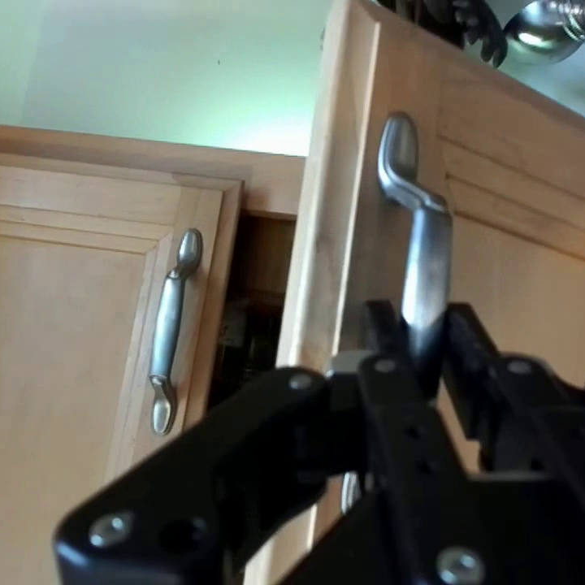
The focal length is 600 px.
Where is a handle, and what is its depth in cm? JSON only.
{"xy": [189, 253], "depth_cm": 36.0}
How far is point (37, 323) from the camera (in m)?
0.370
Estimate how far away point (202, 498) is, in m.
0.089
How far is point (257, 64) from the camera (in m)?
0.739
